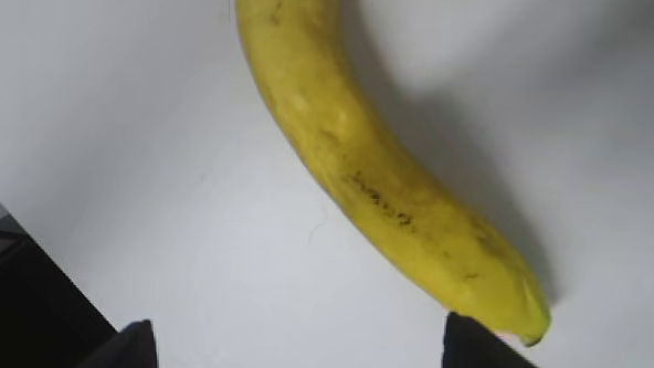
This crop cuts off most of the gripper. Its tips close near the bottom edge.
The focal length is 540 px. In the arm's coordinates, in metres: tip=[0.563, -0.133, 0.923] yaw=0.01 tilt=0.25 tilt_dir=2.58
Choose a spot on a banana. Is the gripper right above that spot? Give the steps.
Banana: pixel (389, 191)
Spot straight below the gripper: (353, 217)
Gap right in the image ≈ 0.016 m
Gap up in the image ≈ 0.022 m
Image right, in the arm's axes = (cos(yaw), sin(yaw)) = (cos(0.01), sin(0.01)) = (1.000, 0.010)
Image up, in the arm's axes = (-sin(yaw), cos(yaw)) = (-0.010, 1.000)
Move = gap right × image right + gap up × image up = 0.016 × (1.000, 0.010) + 0.022 × (-0.010, 1.000) = (0.016, 0.022) m
Goal = tip + move = (0.563, -0.133) + (0.016, 0.022) = (0.579, -0.111) m
Length of the move = √(0.016² + 0.022²) = 0.027 m
Lined up (within 0.02 m)? 0.027 ≥ 0.02, so no
